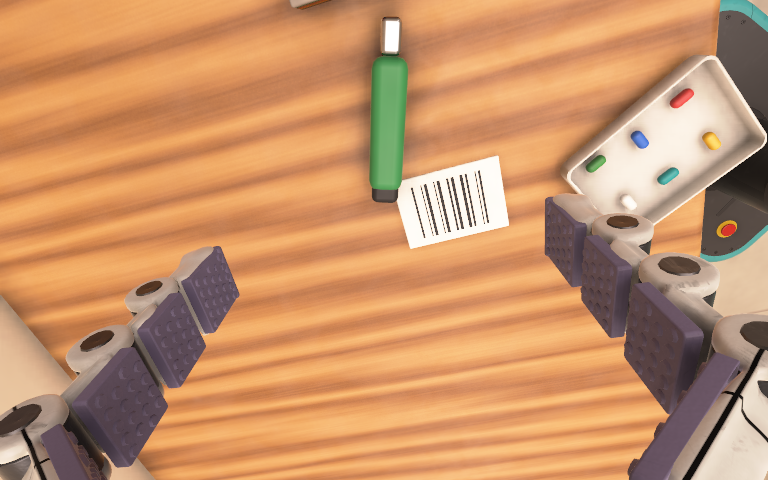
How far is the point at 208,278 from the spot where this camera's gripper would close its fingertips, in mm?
61

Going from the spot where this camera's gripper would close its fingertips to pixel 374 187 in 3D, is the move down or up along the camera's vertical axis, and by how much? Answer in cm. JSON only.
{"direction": "up", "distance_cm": 5.3}

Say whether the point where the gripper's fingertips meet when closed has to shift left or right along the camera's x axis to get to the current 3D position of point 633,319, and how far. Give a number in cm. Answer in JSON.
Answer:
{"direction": "right", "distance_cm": 5.7}

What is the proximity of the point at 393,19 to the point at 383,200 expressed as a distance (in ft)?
0.51

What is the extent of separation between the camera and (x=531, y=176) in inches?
16.34

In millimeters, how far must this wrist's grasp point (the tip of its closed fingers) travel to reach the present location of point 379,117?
237

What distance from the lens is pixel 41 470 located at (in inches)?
2.86

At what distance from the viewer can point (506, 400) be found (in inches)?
22.00

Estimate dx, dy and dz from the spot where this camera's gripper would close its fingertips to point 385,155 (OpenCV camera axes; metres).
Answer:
(0.002, -0.081, 0.224)

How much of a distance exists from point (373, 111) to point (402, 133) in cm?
3.2

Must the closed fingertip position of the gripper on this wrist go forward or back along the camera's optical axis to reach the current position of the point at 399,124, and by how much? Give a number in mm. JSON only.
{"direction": "forward", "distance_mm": 213}

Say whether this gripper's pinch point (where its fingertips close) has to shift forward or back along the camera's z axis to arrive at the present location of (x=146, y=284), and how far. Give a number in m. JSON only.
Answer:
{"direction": "back", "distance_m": 0.022}

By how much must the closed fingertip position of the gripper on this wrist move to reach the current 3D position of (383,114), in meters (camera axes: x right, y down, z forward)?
(0.000, -0.114, 0.208)

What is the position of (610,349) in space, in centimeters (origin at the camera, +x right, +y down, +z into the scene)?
(28.7, 13.9, 51.5)

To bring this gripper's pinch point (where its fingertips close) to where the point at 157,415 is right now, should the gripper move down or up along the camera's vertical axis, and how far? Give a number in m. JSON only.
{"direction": "down", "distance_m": 0.043}

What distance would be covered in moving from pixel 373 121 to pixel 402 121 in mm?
26

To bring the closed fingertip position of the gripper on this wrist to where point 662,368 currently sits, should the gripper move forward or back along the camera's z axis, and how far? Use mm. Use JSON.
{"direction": "back", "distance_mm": 67}

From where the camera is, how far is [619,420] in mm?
572

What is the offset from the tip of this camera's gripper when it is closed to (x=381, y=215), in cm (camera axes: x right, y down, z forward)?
(-0.2, -2.9, 28.8)

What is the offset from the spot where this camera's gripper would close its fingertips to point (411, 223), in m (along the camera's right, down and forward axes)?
(0.030, -0.021, 0.288)
